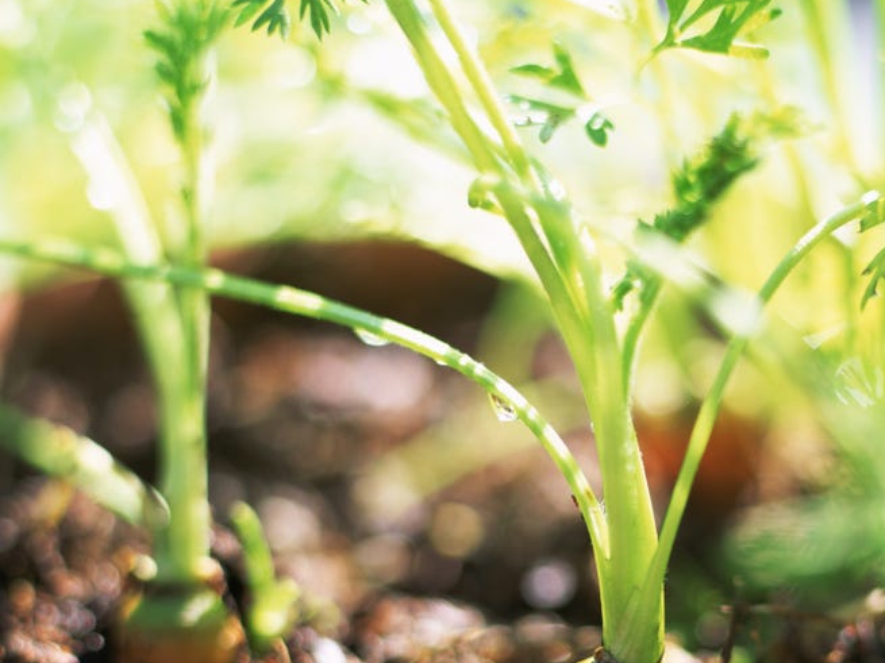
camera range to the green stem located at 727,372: 30.3 cm.
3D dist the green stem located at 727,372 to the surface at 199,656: 12.0 cm.
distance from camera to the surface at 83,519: 48.5 cm.
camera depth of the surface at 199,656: 36.6 cm.
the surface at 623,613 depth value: 32.8 cm.
